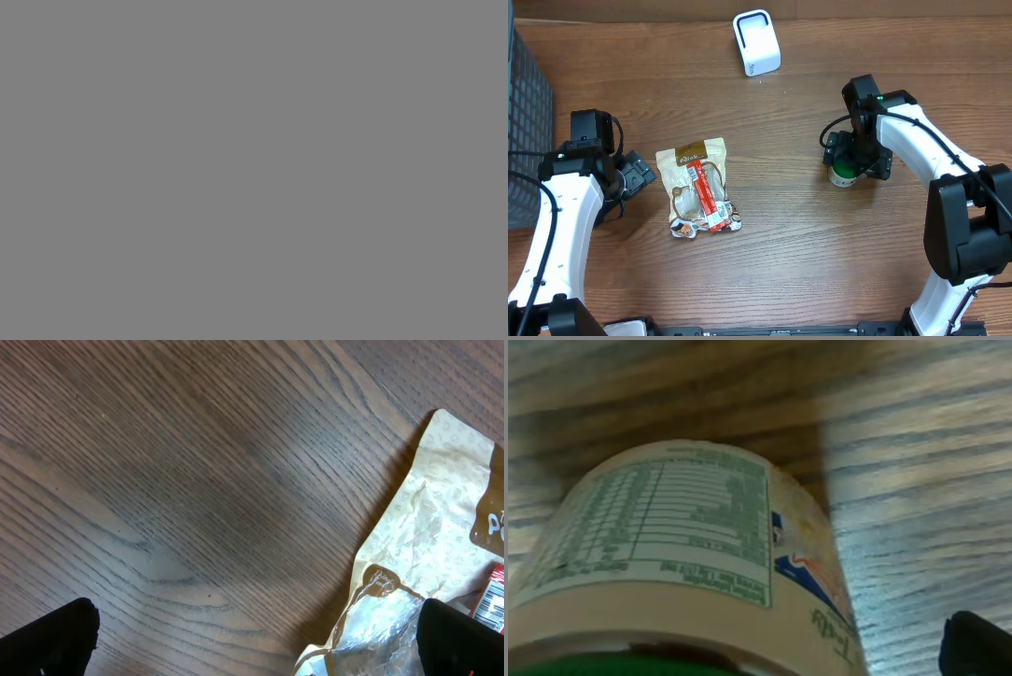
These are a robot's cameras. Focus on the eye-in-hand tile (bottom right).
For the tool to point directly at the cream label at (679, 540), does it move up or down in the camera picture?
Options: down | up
up

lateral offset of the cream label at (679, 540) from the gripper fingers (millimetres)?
left 7 mm

